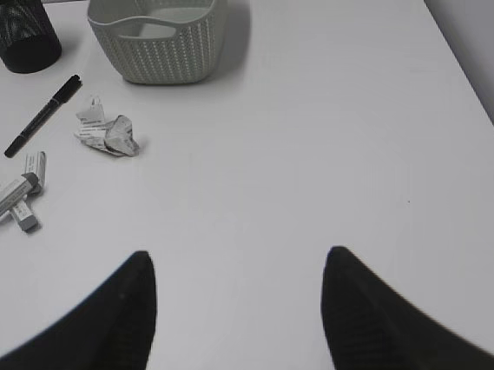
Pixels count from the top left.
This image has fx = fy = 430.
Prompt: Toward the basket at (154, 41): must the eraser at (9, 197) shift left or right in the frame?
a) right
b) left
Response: a)

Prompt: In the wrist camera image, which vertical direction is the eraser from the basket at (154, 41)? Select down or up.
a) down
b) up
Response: a)

